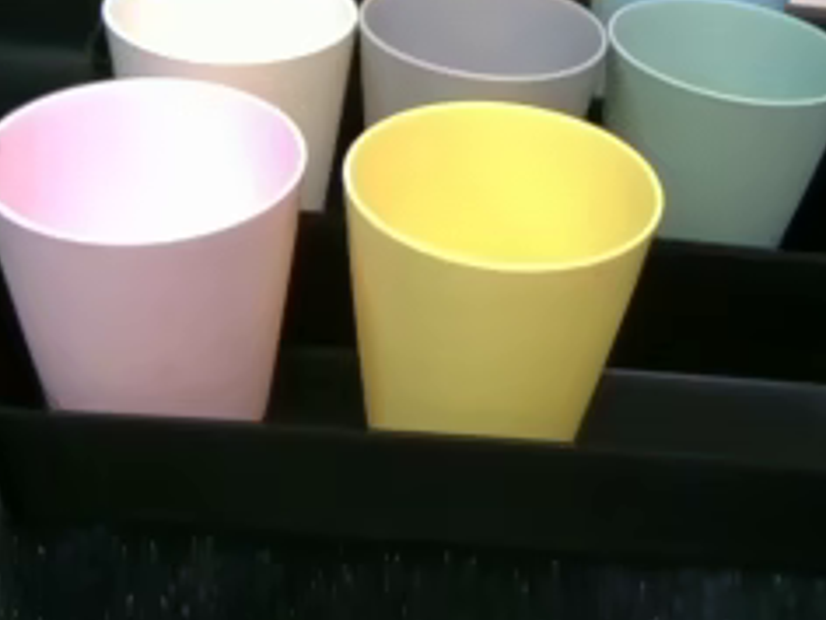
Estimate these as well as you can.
I need the image direction: is the black tray near (x=754, y=422) up or down from the yellow cup near (x=505, y=201) in this shot? Answer in JSON.
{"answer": "down"}
The black tray near (x=754, y=422) is fixed in place; which horizontal direction should the yellow cup near (x=505, y=201) be shifted to reach it? Answer in JSON.
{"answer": "right"}
Which side of the image would the black tray near (x=754, y=422) move toward on its way to the pink cup near (x=141, y=173), the left or the right? Answer in JSON.
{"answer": "left"}
